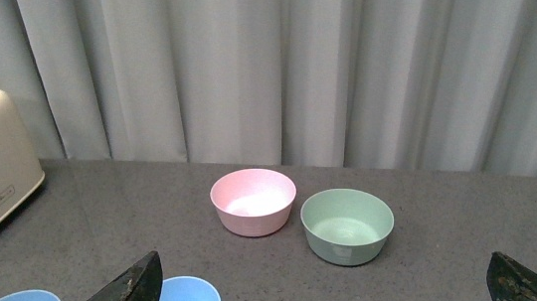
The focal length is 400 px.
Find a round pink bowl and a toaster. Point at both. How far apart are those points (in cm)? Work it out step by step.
Round pink bowl: at (252, 199), depth ≈ 61.2 cm
Toaster: at (4, 173), depth ≈ 55.9 cm
Gap in the image plane ≈ 35.1 cm
Depth gap = 61.2 − 55.9 = 5.3 cm
Straight-line distance = √(gap in the image plane² + depth gap²) = √(35.1² + 5.3²) = 35.5 cm
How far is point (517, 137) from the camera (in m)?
0.687
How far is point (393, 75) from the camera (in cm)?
65.0
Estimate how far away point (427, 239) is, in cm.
53.9
